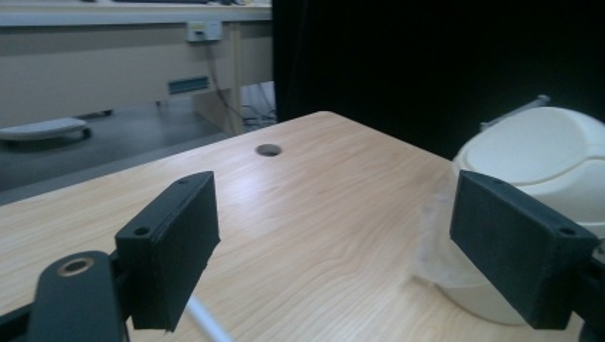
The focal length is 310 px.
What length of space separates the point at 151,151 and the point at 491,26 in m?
1.631

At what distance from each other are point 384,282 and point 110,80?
1425mm

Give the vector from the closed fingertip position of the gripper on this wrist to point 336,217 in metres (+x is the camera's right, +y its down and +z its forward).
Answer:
(0.037, 0.057, 0.317)

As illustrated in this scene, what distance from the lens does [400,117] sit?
1.329 m

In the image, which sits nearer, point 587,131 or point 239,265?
point 587,131

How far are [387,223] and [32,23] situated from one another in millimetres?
1368

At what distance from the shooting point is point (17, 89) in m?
1.137

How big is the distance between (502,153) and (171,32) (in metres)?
1.479

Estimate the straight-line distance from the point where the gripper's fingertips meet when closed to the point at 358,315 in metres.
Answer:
0.241

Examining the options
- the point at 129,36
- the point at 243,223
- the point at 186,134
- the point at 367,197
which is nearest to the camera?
the point at 243,223

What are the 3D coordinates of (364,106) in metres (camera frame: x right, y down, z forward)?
(0.295, -0.311, 1.478)

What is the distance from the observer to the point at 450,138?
1.170m

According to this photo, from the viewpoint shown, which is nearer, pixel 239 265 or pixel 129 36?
pixel 239 265

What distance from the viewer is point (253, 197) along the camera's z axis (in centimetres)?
45.5

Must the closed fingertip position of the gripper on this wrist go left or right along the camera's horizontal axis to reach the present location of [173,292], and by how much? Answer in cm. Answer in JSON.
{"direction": "left", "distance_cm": 3.9}

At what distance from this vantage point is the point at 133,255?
6.3 centimetres

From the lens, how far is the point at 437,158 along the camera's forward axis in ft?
1.973

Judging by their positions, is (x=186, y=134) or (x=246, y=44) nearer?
(x=246, y=44)

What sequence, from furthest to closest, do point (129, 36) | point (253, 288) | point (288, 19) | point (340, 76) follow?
point (340, 76), point (288, 19), point (129, 36), point (253, 288)

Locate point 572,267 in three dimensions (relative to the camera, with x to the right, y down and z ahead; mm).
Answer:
(56, 20, 64)

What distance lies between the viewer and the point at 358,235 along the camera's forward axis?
0.403m

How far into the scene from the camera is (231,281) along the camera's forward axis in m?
0.331

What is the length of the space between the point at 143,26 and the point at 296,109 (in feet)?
2.569

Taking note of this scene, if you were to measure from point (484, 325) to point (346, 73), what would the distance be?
1.367 meters

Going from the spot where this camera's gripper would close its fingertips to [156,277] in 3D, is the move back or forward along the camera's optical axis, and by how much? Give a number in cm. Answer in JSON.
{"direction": "back", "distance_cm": 4.9}

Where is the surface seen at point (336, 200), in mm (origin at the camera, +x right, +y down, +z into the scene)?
(50, 43, 465)

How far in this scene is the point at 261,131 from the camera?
25.50 inches
